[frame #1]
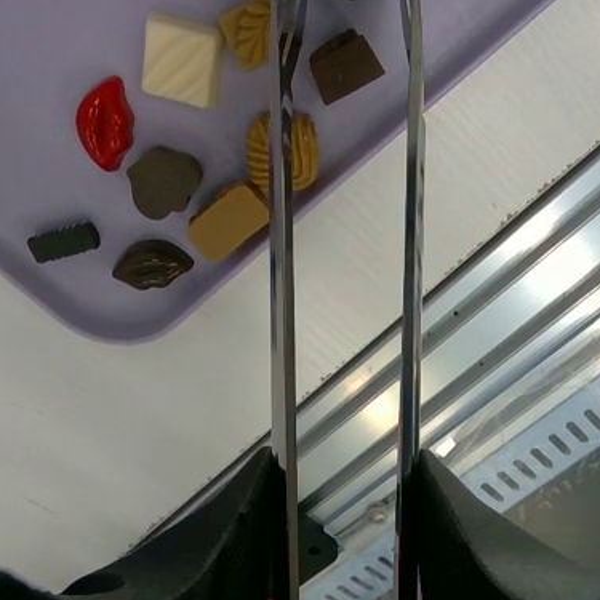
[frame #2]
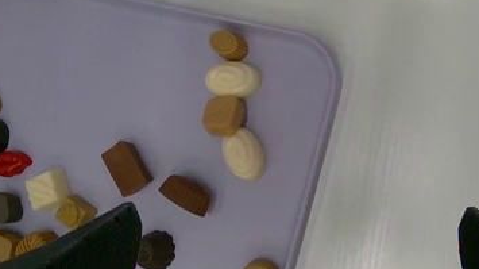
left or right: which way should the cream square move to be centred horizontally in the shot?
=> Right.
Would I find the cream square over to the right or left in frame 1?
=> Left.
